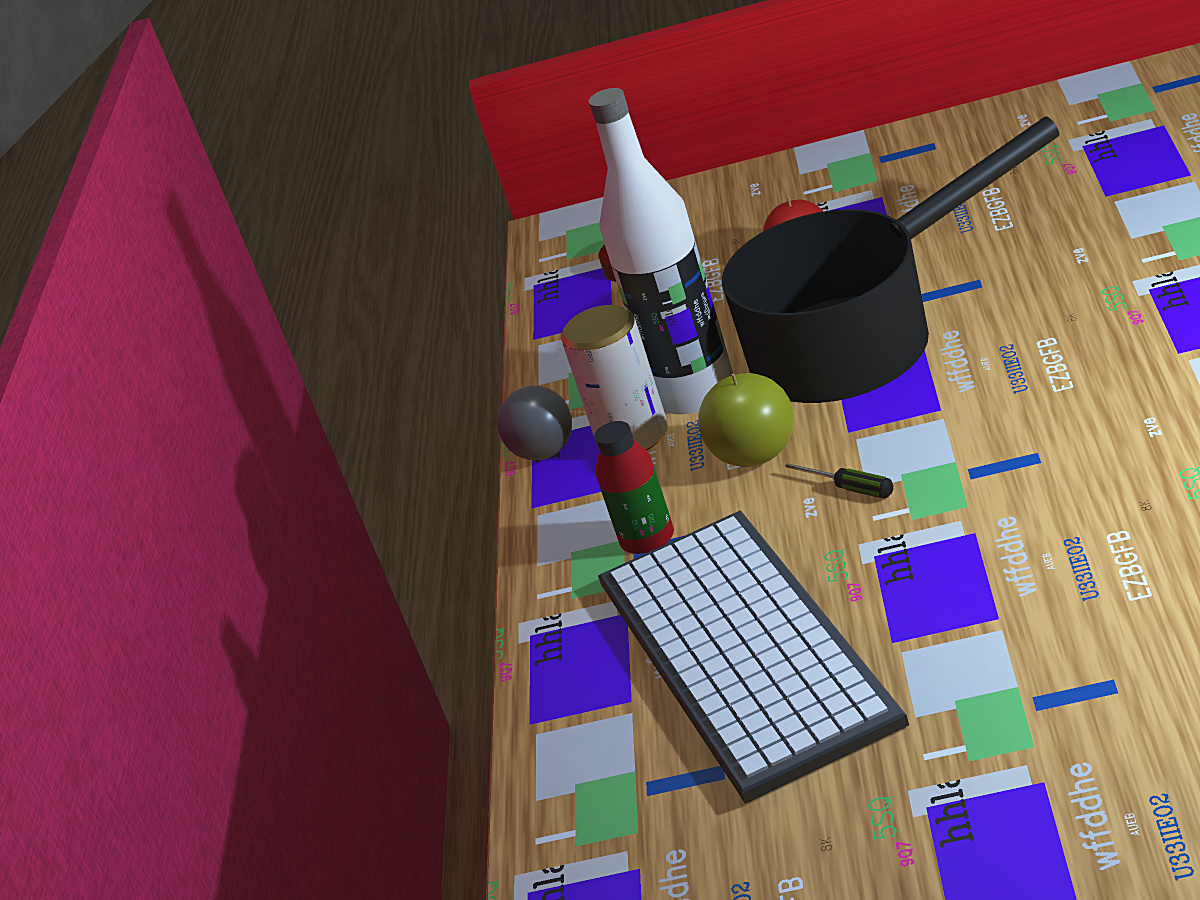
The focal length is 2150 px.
Input: The ball at (534,422): less than 1.2 m from camera?
Output: no
Input: Distance from camera to the keyboard at (750,656): does it exceed 4 m?
Output: no
Input: Where along the depth axis is the bottle at (657,265), counting from the camera?
Output: 1.83 m
Input: Now determine: the screwdriver at (855,481) or the spot at pixel (884,782), which is farther from the camera?
Output: the screwdriver at (855,481)
